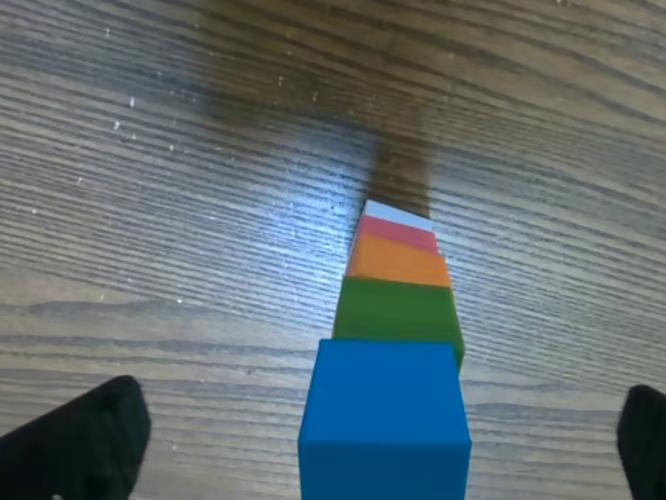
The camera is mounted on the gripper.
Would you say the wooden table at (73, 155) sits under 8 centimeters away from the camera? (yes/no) no
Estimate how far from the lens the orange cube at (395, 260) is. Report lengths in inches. The orange cube at (395, 260) sits about 5.1 inches away.
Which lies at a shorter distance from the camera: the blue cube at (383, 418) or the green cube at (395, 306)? The blue cube sits closer.
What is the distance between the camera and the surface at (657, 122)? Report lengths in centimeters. Roughly 17.1 centimeters.
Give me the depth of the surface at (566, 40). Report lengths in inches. The depth is 6.5 inches.
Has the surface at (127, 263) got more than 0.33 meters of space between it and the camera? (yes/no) no
